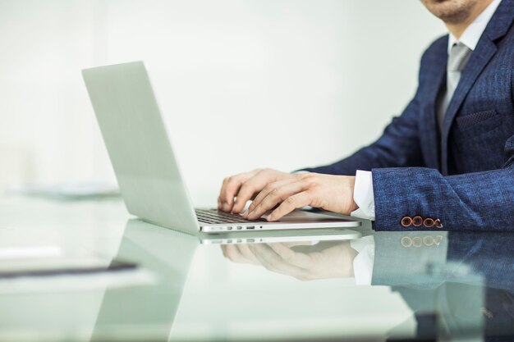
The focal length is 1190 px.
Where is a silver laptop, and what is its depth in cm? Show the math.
Location: (158, 160)
Edges: (82, 74), (355, 226)
Size in the image = √((355 - 82)² + (226 - 74)²) = 312 px
Actual size ≈ 43.1 cm
Depth = focal length · actual size / size in the image = 1190 · 43.1 / 312 = 164.4 cm
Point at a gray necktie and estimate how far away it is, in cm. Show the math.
Location: (453, 75)
Edges: (439, 128), (462, 43)
Size in the image = √((462 - 439)² + (128 - 43)²) = 88 px
Actual size ≈ 16.6 cm
Depth = focal length · actual size / size in the image = 1190 · 16.6 / 88 = 224.5 cm
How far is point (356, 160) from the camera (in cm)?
231.1
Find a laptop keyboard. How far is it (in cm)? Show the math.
Location: (221, 217)
Edges: (196, 214), (264, 221)
Size in the image = √((264 - 196)² + (221 - 214)²) = 68 px
Actual size ≈ 9.9 cm
Depth = focal length · actual size / size in the image = 1190 · 9.9 / 68 = 173.2 cm
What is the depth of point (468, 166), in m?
2.110
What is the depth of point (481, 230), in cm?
162.6
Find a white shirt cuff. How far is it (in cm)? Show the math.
Location: (364, 195)
Edges: (363, 171), (364, 218)
Size in the image = √((364 - 363)² + (218 - 171)²) = 47 px
Actual size ≈ 6.7 cm
Depth = focal length · actual size / size in the image = 1190 · 6.7 / 47 = 169.6 cm
